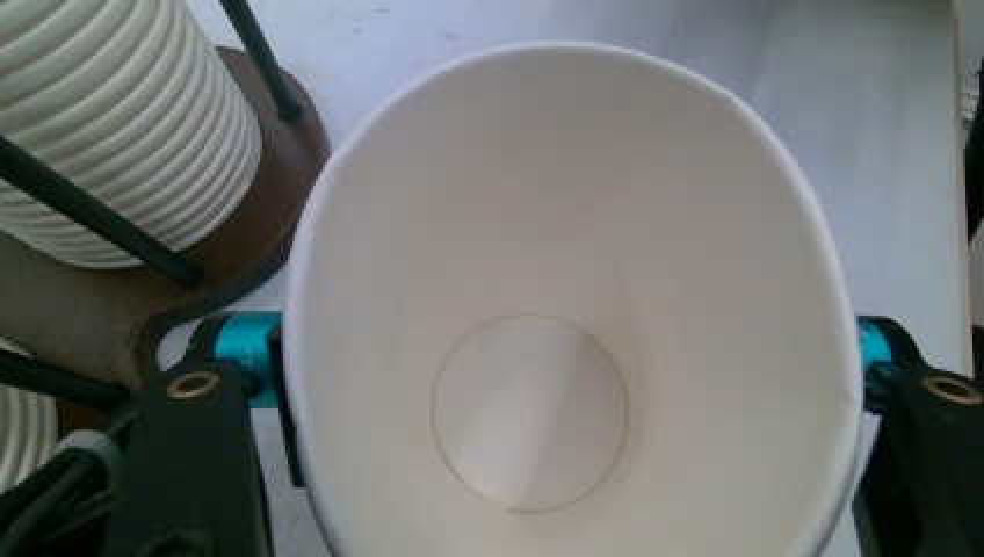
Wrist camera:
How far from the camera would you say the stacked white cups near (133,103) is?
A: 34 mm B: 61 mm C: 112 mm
C

